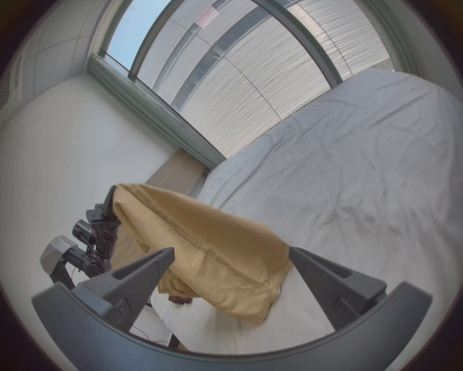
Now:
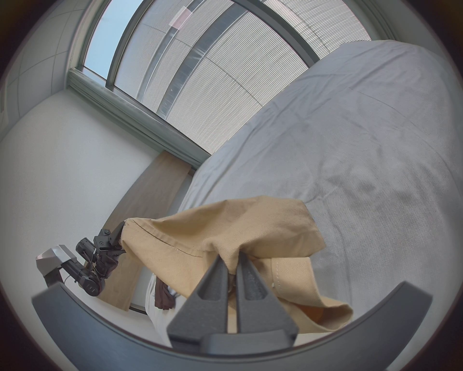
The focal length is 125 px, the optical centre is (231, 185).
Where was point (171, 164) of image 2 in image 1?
[187, 162]
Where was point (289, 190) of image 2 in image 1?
[312, 211]
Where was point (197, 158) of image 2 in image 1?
[212, 159]
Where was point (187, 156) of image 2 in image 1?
[203, 156]
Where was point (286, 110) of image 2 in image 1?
[310, 132]
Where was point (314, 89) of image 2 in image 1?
[338, 116]
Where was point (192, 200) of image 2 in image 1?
[208, 202]
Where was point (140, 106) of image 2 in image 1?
[161, 102]
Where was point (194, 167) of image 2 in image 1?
[209, 168]
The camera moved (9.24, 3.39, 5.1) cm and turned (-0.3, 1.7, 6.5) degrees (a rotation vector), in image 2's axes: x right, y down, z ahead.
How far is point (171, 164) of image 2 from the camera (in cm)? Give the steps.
Match in image 1: (187, 162)
Lens distortion: small
Corrected for the turn = (187, 162) rotated by (0.3, -1.7, -6.5) degrees = (180, 166)
Shift in x = 180 - 171 = 9 px, too small to triangulate
Depth by eye ≈ 132.1 cm
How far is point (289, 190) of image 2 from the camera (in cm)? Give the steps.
Match in image 1: (312, 211)
Lens distortion: too large to triangulate
Depth by eye ≈ 26.6 cm
